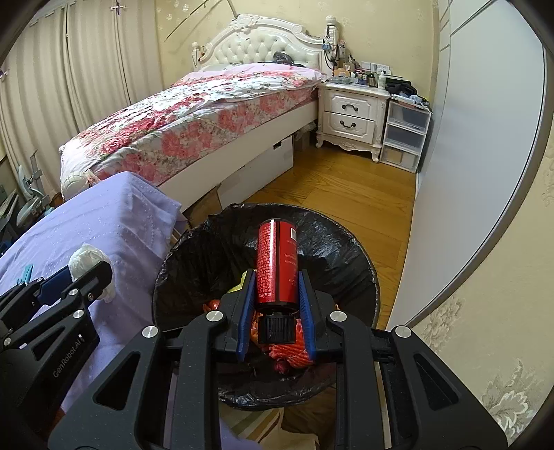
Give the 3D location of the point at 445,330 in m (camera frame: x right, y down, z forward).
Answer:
(0.278, 0.178, 0.239)

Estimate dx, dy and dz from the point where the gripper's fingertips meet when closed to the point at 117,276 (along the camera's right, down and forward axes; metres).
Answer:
(-0.159, 0.016, 0.033)

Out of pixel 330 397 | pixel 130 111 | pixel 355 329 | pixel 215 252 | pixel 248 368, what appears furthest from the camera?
pixel 130 111

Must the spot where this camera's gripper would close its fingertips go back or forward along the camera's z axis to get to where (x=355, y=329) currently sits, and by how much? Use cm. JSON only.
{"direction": "back", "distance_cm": 6.3}

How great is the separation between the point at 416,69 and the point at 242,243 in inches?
77.10

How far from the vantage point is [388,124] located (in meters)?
1.294

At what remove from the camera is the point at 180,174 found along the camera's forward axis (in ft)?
2.490

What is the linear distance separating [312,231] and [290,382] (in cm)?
20.3

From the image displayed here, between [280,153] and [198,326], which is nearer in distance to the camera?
[198,326]

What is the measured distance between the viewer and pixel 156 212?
34.4 cm

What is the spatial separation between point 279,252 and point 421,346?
84mm

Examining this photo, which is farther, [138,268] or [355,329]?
[138,268]

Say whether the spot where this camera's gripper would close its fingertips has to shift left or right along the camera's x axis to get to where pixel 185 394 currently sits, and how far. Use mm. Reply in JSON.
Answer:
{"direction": "left", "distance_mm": 25}

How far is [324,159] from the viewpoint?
61.44 inches

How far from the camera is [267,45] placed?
5.160 feet

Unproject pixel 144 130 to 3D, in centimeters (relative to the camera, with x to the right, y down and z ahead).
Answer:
(-45.4, -31.5, 57.1)

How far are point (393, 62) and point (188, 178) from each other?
6.009ft

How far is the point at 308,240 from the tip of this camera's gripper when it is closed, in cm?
17.9

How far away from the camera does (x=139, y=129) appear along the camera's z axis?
0.565 m

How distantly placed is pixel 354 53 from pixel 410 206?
1.401 metres

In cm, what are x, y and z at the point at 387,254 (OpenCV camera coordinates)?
(51.7, 14.9, 90.6)

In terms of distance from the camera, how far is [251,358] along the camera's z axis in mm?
260

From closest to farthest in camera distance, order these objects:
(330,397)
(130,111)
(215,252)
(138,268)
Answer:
(138,268) < (215,252) < (330,397) < (130,111)

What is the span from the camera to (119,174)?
1.047 feet

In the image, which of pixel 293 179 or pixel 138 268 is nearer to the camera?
pixel 138 268

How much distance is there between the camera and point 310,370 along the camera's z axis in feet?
0.638

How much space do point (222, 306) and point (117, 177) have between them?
0.380 m
